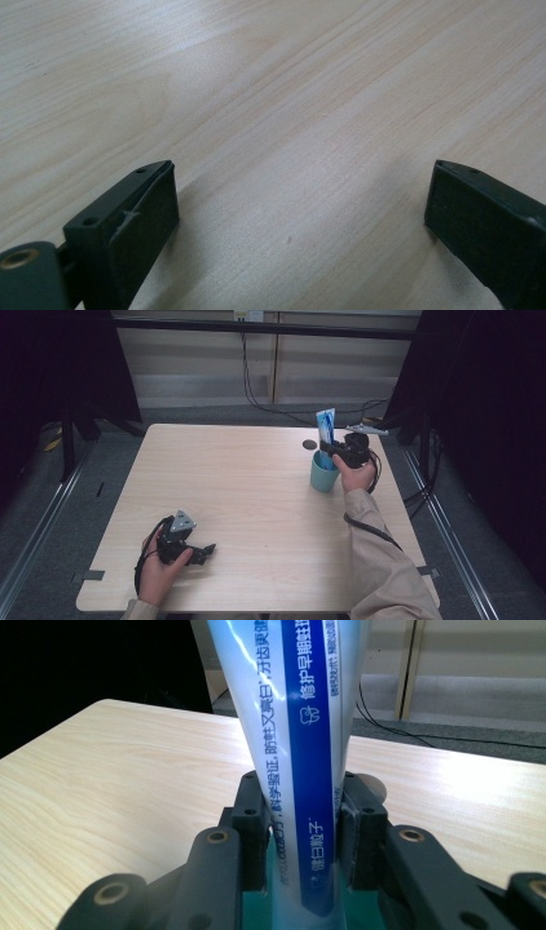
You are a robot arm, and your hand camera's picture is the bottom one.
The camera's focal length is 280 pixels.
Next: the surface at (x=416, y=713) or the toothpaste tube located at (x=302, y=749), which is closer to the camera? The toothpaste tube located at (x=302, y=749).
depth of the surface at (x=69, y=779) 37.5 cm.
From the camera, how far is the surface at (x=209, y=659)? 162.9 cm.
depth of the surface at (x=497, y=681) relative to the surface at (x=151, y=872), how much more 103.7 cm.
